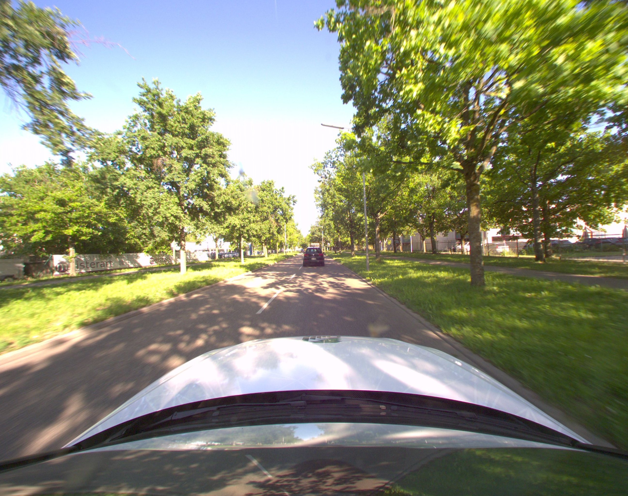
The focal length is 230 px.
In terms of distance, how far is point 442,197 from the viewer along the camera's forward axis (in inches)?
684

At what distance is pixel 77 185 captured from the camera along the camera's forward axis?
683 inches

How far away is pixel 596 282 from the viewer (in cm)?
736

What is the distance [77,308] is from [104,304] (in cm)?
67

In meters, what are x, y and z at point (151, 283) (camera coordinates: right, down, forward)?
(-7.95, 1.73, 11.21)

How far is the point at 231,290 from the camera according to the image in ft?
30.6

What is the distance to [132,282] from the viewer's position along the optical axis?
11758 millimetres

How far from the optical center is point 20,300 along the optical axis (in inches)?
314

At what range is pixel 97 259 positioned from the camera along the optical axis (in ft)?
74.2

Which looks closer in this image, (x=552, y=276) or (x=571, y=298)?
(x=571, y=298)

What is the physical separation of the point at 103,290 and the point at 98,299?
2.65 metres

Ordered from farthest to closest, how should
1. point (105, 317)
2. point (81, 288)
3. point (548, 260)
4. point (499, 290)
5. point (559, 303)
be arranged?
point (548, 260), point (81, 288), point (499, 290), point (105, 317), point (559, 303)

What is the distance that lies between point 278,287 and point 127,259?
25.6 m

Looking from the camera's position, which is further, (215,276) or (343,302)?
(215,276)

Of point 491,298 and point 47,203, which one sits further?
point 47,203

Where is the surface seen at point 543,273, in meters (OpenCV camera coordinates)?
(9.22, 1.10, 9.65)

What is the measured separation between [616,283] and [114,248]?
35.0 metres

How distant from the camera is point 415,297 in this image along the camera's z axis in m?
6.44

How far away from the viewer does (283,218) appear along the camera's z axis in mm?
36154

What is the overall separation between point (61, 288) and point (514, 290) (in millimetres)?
17472

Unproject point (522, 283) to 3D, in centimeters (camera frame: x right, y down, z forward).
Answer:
(615, 109, 709)

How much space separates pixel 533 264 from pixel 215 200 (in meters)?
17.4

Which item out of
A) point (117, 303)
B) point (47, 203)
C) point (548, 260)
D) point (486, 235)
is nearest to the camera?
point (117, 303)
